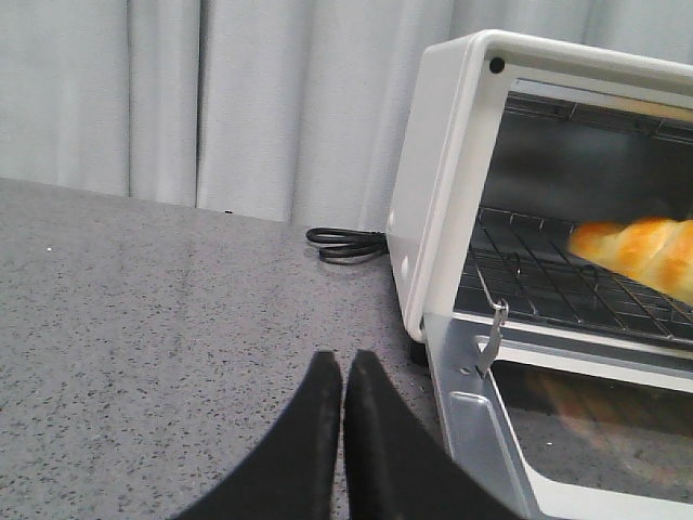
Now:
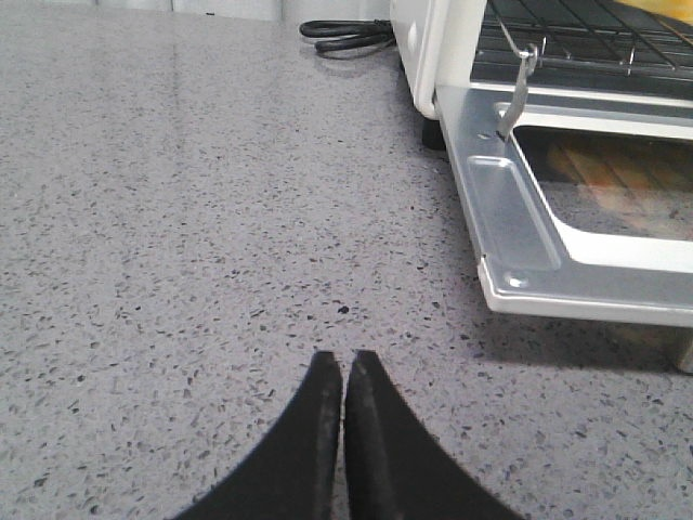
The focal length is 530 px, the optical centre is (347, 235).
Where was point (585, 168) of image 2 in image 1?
[557, 396]
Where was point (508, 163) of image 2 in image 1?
[485, 401]
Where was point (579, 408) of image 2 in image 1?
out of view
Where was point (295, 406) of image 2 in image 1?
on the gripper
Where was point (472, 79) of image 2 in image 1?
[455, 310]
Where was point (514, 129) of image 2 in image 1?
[492, 364]
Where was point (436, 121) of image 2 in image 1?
[423, 345]
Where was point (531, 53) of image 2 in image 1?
[503, 306]
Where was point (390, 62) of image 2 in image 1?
[384, 270]
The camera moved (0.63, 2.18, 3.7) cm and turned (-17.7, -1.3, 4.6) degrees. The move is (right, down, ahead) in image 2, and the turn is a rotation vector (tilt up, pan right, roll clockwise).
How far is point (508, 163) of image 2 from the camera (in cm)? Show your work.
Same point in image 1: (485, 401)
Lens distortion: small
Without the rotation = (485, 401) rotated by (17.7, 1.3, -4.6) degrees = (498, 221)
Disparity in y = 221 − 163 = 58 px
Pixels from centre = 221 − 235 = -14 px
Depth = (focal length × move down − pixels from centre × move ahead) / disparity = (530 × 2.18 − (-14) × 3.7) / 58 = (1155.4 − (-51.8)) / 58 = 1207.2 / 58 = 20.8 cm
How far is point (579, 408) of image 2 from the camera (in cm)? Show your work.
Same point in image 1: out of view, so can't triangulate
Estimated depth ≈ 16.5 cm
